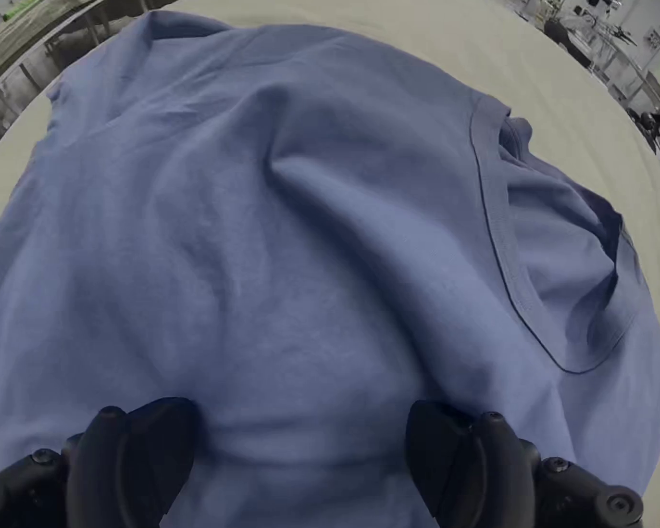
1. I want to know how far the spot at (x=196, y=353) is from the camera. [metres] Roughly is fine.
0.09 m
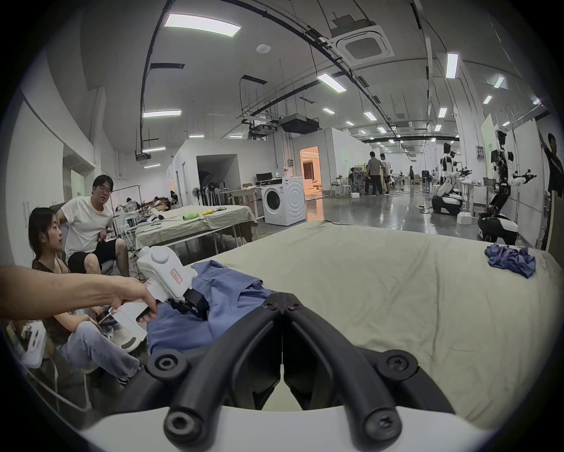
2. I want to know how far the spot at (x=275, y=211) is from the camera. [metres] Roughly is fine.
2.98 m
